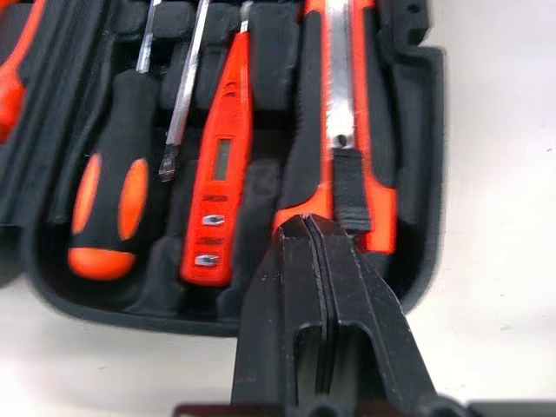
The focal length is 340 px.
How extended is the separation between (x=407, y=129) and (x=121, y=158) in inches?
3.94

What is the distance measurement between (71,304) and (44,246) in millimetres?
23

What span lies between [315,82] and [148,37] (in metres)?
0.07

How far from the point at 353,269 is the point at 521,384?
8.9cm

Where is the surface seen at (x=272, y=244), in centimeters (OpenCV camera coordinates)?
(-0.2, 0.9, 8.7)

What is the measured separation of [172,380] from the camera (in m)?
0.11

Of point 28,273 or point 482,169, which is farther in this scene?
point 482,169

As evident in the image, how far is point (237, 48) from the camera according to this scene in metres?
0.13

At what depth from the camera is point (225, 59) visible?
0.13 metres

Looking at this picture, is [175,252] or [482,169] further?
[482,169]

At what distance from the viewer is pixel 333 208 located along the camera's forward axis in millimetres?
111

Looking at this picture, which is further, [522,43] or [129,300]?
[522,43]

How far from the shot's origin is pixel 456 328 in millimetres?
116

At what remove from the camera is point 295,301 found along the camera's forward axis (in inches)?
2.42

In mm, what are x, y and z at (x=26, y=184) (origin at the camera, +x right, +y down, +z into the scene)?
(-82, -8, 109)

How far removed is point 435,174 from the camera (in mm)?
112

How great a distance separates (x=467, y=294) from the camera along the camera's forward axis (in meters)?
0.12

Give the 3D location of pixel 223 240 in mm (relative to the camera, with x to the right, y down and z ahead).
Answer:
(-18, 10, 112)

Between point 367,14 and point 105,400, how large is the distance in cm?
17.1

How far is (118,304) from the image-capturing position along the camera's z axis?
0.351ft

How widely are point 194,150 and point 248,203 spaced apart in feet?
0.11
